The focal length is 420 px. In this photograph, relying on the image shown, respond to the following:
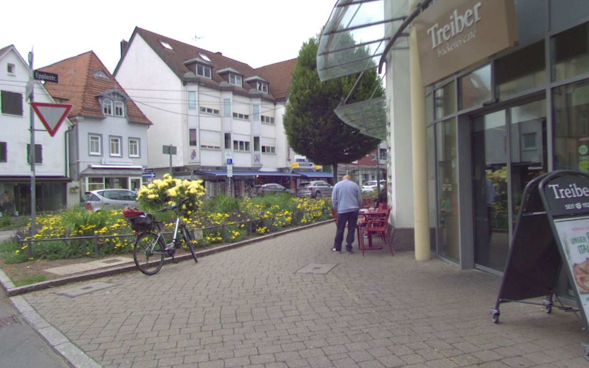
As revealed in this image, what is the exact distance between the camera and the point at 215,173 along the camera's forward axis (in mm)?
36304

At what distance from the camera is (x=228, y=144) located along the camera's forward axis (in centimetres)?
3827

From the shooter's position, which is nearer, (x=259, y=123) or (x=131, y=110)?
(x=131, y=110)

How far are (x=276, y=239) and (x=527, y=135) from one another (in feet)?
82.9

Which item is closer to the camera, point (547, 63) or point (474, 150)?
point (547, 63)

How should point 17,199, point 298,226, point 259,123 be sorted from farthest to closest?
point 259,123 > point 17,199 > point 298,226

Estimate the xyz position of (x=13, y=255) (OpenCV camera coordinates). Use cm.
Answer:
(-586, 144, 848)

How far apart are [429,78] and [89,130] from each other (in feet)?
89.0

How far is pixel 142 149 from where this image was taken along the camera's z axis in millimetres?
31404

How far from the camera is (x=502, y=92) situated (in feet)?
17.9

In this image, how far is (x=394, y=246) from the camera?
790cm

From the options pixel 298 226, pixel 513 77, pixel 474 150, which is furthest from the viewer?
pixel 298 226

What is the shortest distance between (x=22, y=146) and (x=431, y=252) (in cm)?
2549

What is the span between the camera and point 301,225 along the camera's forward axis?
13.6 metres

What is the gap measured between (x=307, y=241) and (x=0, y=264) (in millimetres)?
6459

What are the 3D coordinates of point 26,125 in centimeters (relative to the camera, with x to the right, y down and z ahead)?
(-1616, -342, 2450)

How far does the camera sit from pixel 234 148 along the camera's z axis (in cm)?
4346

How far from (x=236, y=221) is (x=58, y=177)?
19.9 metres

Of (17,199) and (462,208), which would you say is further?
(17,199)

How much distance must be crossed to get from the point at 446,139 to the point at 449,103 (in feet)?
1.96

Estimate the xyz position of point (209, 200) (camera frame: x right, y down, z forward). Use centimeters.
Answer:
(-272, 51, 1331)

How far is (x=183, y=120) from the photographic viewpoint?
33.7m

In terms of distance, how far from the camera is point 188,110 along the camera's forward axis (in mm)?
33795
